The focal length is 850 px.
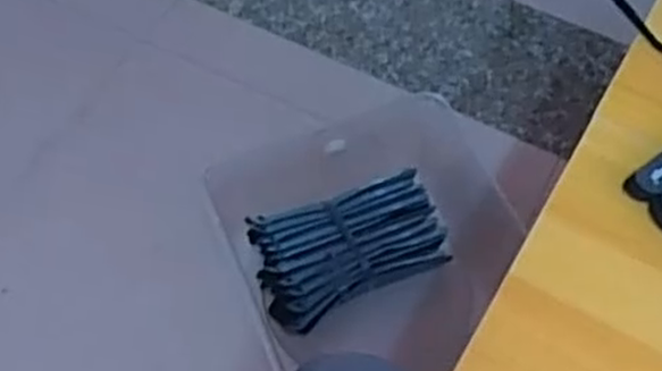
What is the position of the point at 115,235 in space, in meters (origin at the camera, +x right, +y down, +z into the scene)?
(-0.261, 0.061, 1.046)

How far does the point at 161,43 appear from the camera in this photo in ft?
3.995

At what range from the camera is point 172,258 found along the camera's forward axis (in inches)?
40.20

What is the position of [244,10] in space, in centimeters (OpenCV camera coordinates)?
(-12.5, -25.6, 124.9)

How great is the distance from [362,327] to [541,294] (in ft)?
1.860

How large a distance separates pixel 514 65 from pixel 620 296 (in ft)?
2.579

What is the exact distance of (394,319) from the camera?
1031mm

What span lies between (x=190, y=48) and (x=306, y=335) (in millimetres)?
472

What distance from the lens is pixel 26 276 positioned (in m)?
1.020

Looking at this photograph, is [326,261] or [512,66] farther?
[512,66]

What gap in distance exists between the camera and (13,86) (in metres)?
1.189

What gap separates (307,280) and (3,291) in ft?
1.177

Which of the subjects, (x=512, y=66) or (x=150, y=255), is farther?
(x=512, y=66)

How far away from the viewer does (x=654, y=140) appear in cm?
51.2

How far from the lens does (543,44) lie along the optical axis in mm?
1222

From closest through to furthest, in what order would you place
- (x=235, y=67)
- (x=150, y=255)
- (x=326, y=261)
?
(x=326, y=261) → (x=150, y=255) → (x=235, y=67)

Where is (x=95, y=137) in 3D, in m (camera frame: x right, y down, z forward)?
(-0.310, -0.063, 1.144)

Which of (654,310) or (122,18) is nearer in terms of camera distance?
(654,310)

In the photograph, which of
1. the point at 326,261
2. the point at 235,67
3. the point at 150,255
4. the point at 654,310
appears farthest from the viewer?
the point at 235,67

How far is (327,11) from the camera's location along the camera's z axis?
125.2 centimetres

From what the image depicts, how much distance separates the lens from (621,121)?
52.0 centimetres

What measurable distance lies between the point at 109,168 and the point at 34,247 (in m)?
0.138

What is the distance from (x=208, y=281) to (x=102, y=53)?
0.409m
